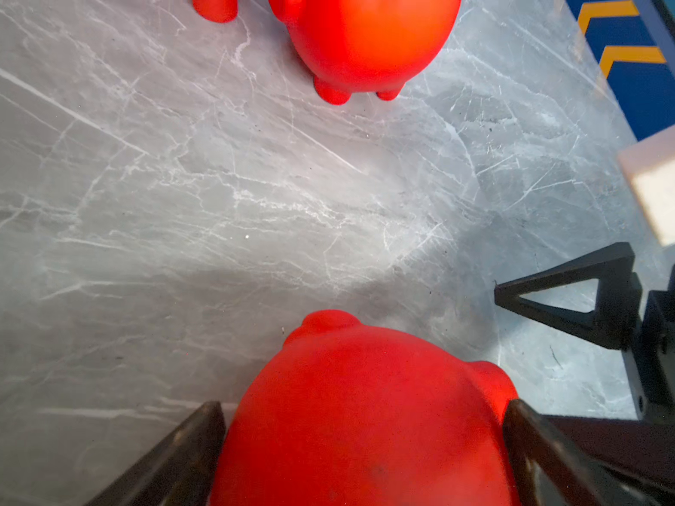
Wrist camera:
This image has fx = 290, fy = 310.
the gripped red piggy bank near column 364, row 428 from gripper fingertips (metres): 0.026
